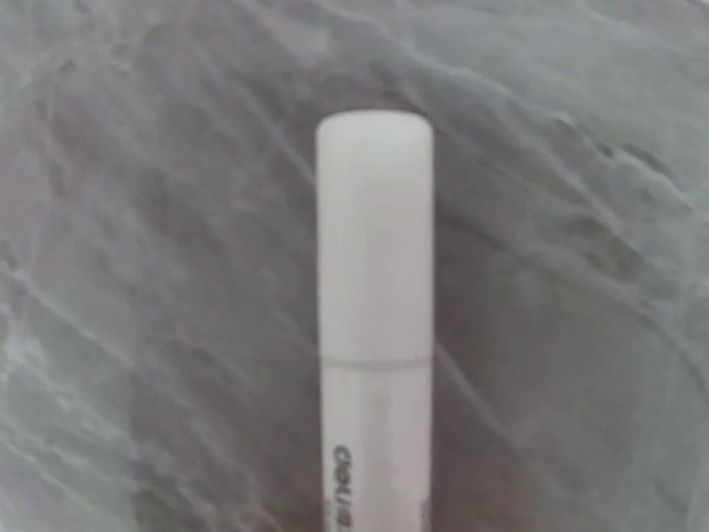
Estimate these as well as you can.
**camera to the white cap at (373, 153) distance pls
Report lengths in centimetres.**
The distance between the lens and the white cap at (373, 153) is 7 centimetres.

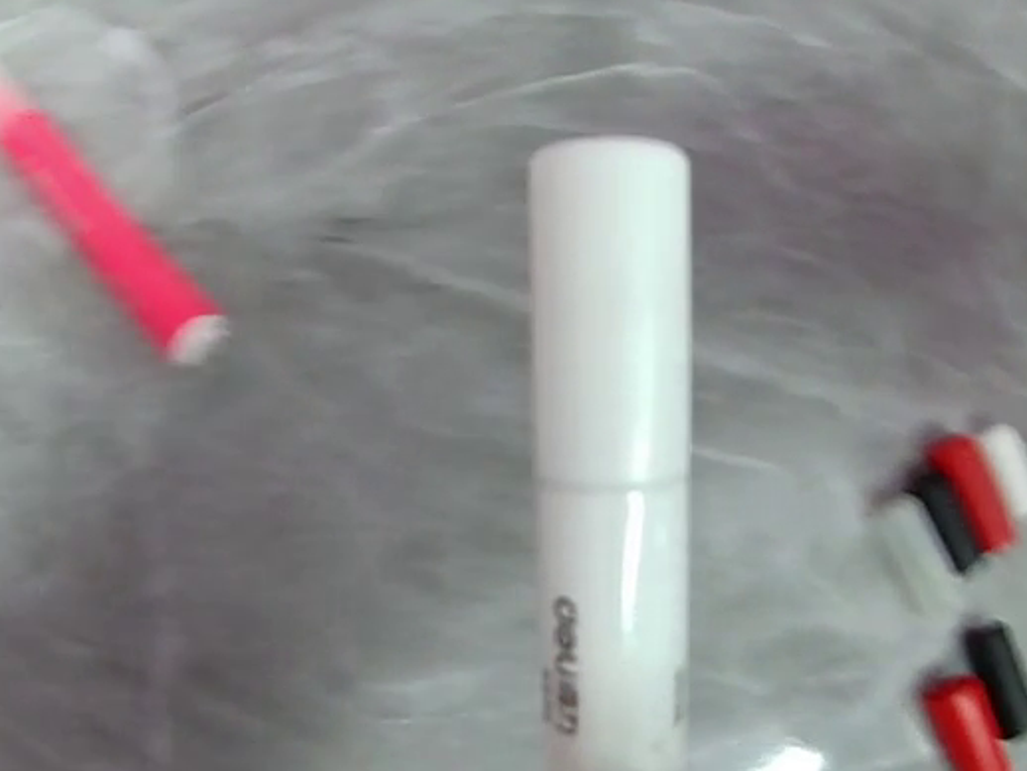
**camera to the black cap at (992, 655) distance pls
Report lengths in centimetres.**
The distance between the lens and the black cap at (992, 655) is 24 centimetres.

